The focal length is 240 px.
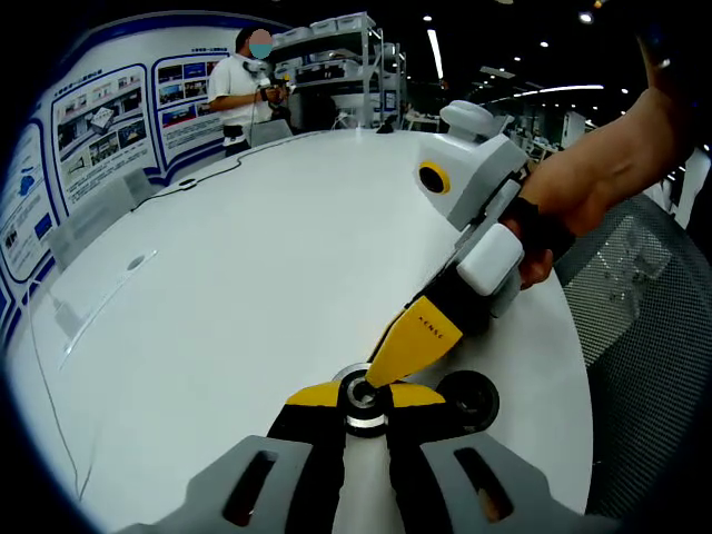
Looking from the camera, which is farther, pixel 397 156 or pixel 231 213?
pixel 397 156

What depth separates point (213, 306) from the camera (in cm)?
19.6

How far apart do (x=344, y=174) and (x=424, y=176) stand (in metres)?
0.37

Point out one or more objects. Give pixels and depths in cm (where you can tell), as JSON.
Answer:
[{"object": "small metal wheel", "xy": [362, 397], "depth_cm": 12.2}, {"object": "person", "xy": [246, 83]}]

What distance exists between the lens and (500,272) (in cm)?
9.9

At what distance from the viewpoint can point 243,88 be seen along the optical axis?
95.7 centimetres

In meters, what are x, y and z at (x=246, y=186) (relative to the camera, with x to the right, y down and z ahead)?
(-0.268, -0.204, 0.481)

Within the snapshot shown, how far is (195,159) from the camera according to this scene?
65.28 inches

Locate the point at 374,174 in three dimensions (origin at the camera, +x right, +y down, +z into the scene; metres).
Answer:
(0.029, -0.216, 0.483)

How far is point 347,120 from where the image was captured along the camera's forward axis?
1601mm

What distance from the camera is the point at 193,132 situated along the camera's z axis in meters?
1.50

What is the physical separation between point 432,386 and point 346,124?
6.386 feet

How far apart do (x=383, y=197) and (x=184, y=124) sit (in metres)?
2.27

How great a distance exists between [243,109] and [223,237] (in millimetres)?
1305

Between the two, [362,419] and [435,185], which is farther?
[435,185]

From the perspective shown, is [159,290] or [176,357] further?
[159,290]

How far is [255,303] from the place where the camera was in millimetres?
200

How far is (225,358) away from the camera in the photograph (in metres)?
0.15
